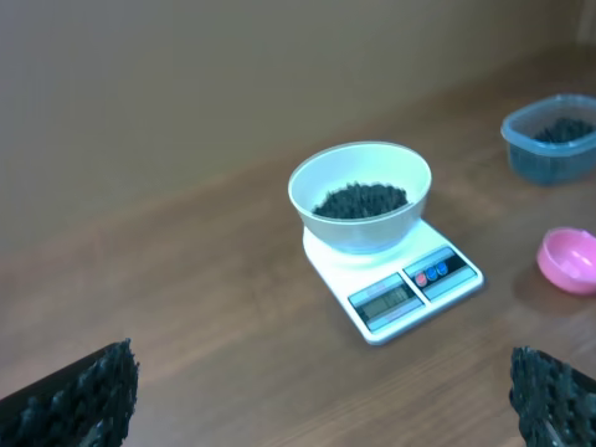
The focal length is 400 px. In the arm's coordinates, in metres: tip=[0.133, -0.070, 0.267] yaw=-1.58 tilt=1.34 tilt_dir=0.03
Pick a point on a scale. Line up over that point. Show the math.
Scale: at (396, 284)
Where the gripper would land: below the picture
Offset right in the picture ≈ 0.029 m
Offset up in the picture ≈ 0.251 m
Picture right, in the arm's axes = (cos(yaw), sin(yaw)) = (cos(-1.58), sin(-1.58)) = (-0.009, -1.000)
Picture up, in the arm's axes = (-sin(yaw), cos(yaw)) = (1.000, -0.009)
Move = offset right · picture right + offset up · picture up = 0.029 · (-0.009, -1.000) + 0.251 · (1.000, -0.009) = (0.251, -0.031) m
Target = tip + move = (0.133, -0.070) + (0.251, -0.031) = (0.384, -0.101) m
Distance to move = √(0.251² + (-0.031)²) = 0.253 m
Lined up before moving (within 0.02 m)? 0.253 ≥ 0.02, so no
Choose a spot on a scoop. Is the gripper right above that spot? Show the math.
Scoop: at (581, 266)
Where the gripper would land: below the picture
Offset right in the picture ≈ 0.232 m
Offset up in the picture ≈ 0.259 m
Picture right, in the arm's axes = (cos(yaw), sin(yaw)) = (cos(-1.58), sin(-1.58)) = (-0.009, -1.000)
Picture up, in the arm's axes = (-sin(yaw), cos(yaw)) = (1.000, -0.009)
Move = offset right · picture right + offset up · picture up = 0.232 · (-0.009, -1.000) + 0.259 · (1.000, -0.009) = (0.257, -0.234) m
Target = tip + move = (0.133, -0.070) + (0.257, -0.234) = (0.390, -0.304) m
Distance to move = √(0.257² + (-0.234)²) = 0.348 m
Lined up (within 0.02 m)? 0.348 ≥ 0.02, so no
